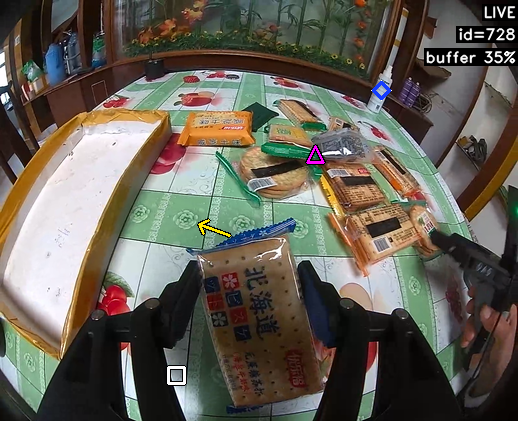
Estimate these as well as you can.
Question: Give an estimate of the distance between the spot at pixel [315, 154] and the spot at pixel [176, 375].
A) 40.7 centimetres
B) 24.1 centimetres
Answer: B) 24.1 centimetres

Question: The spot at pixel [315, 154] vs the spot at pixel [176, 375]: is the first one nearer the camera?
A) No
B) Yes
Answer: A) No

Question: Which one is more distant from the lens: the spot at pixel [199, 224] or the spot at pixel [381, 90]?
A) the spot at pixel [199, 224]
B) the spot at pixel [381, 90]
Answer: B) the spot at pixel [381, 90]

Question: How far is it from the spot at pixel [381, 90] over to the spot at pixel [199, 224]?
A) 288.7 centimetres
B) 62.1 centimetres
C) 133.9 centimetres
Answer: B) 62.1 centimetres

